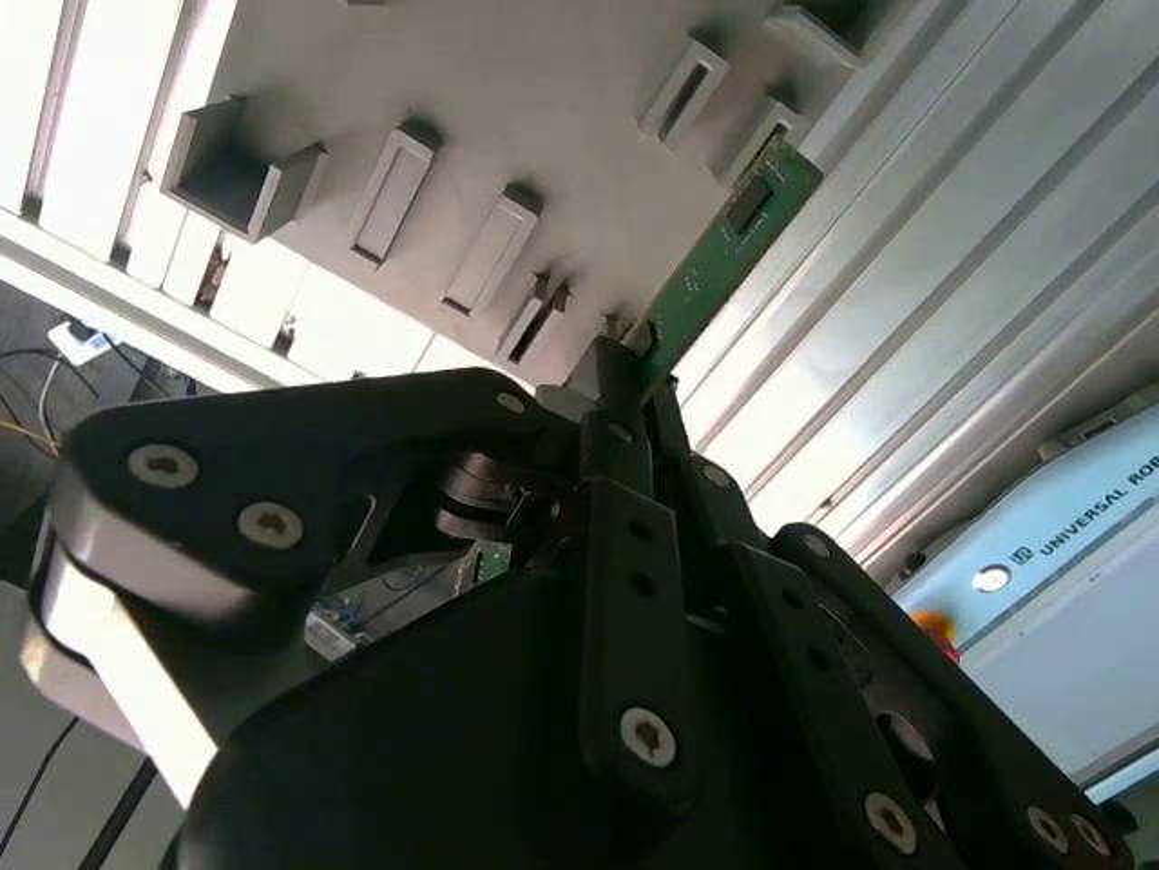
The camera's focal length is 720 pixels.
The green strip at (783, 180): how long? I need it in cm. About 5.2 cm
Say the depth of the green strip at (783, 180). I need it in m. About 0.137 m
